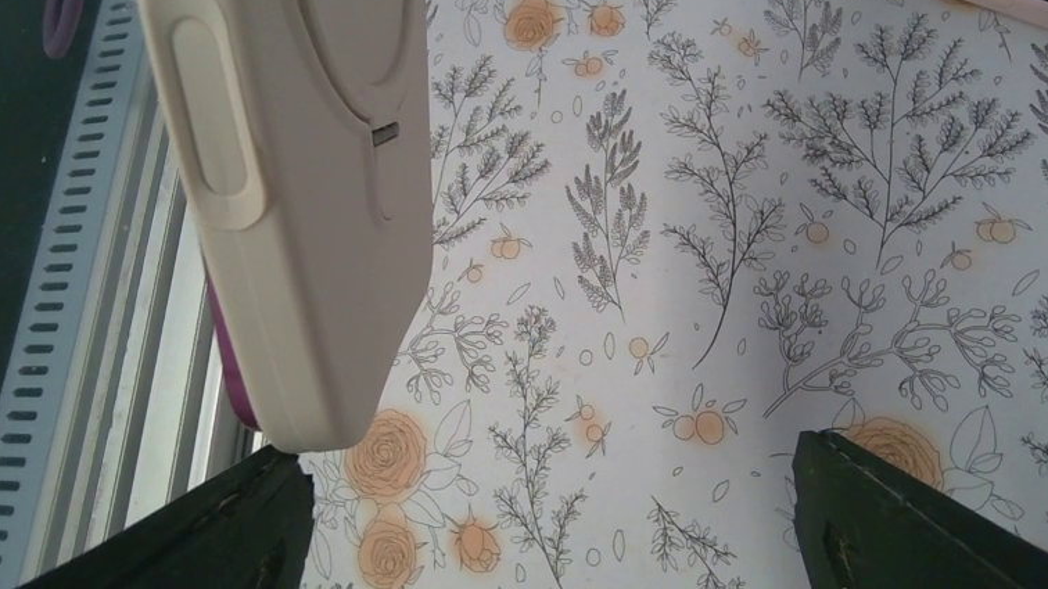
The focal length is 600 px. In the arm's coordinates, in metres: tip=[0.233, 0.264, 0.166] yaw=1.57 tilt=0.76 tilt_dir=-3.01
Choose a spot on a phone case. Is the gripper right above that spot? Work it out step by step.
Phone case: at (282, 7)
Going straight down, the gripper lands at: (612, 458)
Offset right in the image: about -0.025 m
Offset up in the image: about 0.054 m
Image right, in the arm's axes = (cos(yaw), sin(yaw)) = (cos(1.57), sin(1.57)) = (0.001, 1.000)
Image up, in the arm's axes = (-sin(yaw), cos(yaw)) = (-1.000, 0.001)
Move = offset right * image right + offset up * image up = -0.025 * (0.001, 1.000) + 0.054 * (-1.000, 0.001) = (-0.054, -0.025) m
Goal = tip + move = (0.233, 0.264) + (-0.054, -0.025) = (0.179, 0.239) m
Length of the move = sqrt((-0.054)^2 + (-0.025)^2) = 0.060 m
Lined up (within 0.02 m)? 0.060 >= 0.02, so no
